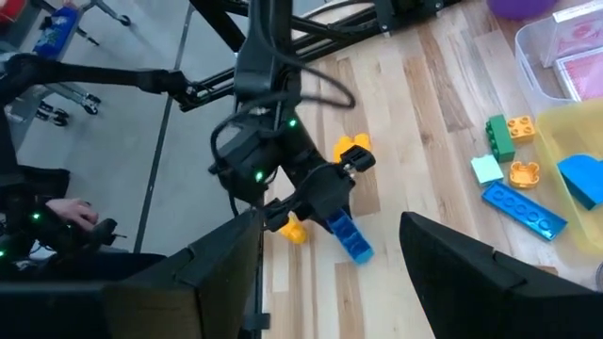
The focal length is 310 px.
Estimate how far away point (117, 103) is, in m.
2.991
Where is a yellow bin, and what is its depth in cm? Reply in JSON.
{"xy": [570, 123], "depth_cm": 41.3}
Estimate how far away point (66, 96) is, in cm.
297.0
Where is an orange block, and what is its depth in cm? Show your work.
Position in the image: (522, 131)
Endpoints: (518, 118), (524, 142)
Span in the image = √((524 - 518)² + (142 - 118)²) = 25 px
Actual span ≈ 3.7 cm
Distance = focal length × actual span / span in the image = 310 × 3.7 / 25 = 45.9 cm
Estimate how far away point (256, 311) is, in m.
0.539
